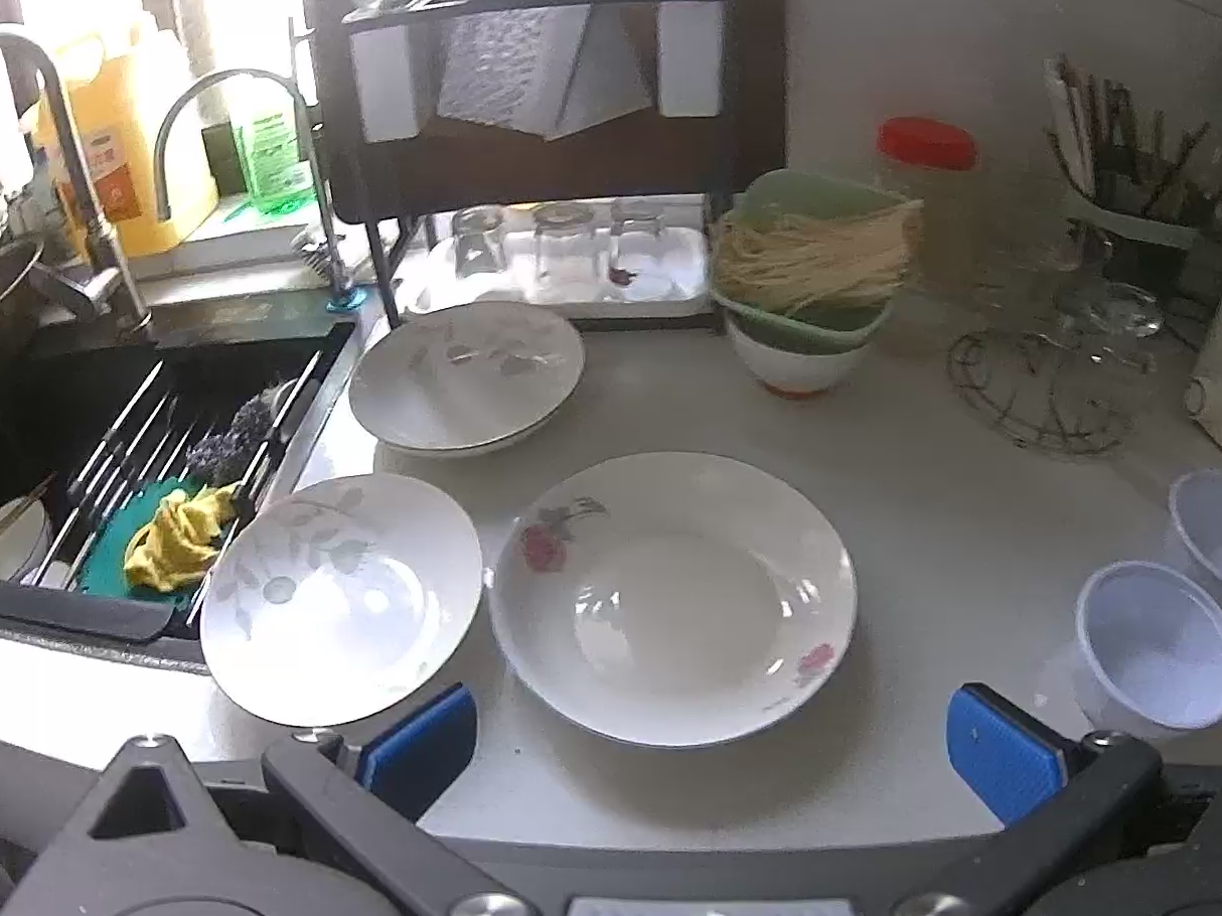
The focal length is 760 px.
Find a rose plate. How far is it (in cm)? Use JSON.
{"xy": [675, 599], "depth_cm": 44.2}
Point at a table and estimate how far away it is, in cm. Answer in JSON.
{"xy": [937, 528], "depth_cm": 49.7}
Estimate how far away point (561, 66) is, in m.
0.463
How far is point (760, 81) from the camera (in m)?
0.561
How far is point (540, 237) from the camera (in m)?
0.619
